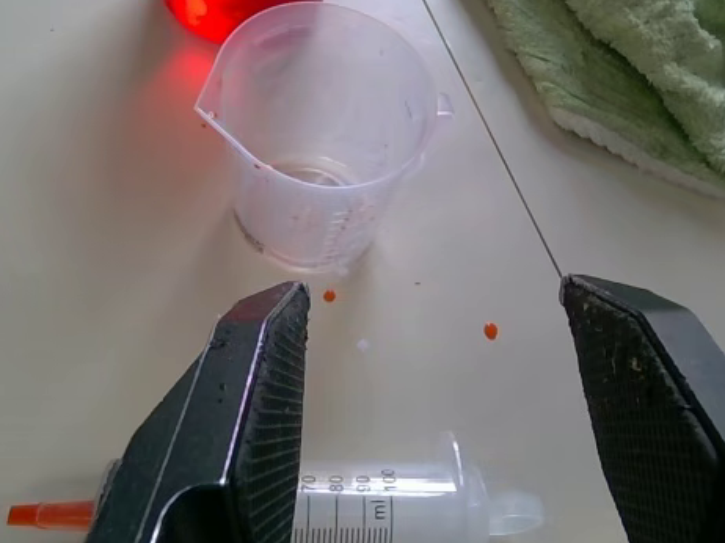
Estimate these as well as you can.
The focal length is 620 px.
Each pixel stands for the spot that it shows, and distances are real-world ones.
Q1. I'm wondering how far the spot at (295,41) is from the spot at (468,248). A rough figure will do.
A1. around 125 mm

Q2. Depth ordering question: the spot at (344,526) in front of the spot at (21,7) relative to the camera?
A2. yes

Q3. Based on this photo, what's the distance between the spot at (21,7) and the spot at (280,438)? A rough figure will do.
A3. around 318 mm

